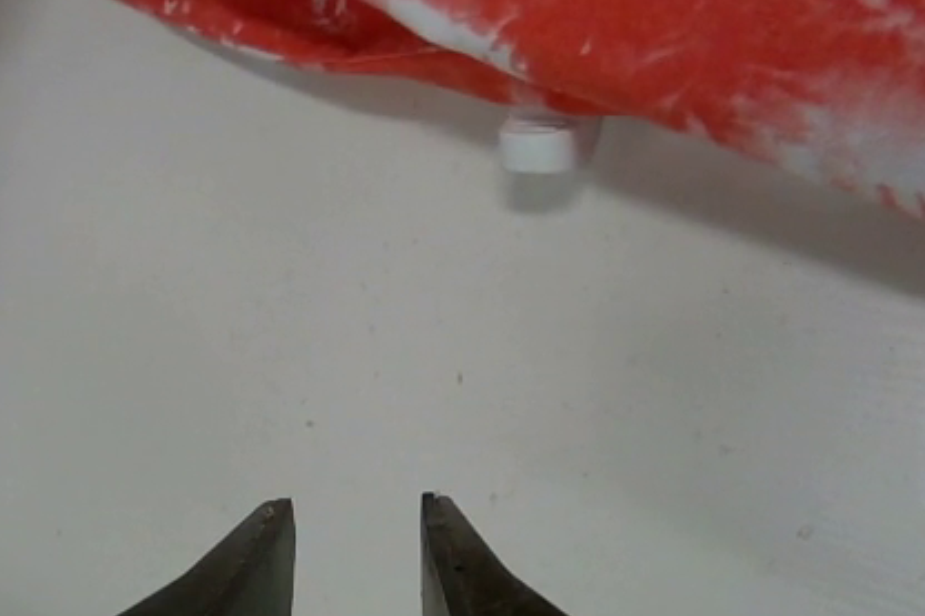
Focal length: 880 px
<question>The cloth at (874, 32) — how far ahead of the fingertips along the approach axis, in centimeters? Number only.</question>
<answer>13.2</answer>
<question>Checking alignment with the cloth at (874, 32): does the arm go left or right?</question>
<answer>right</answer>
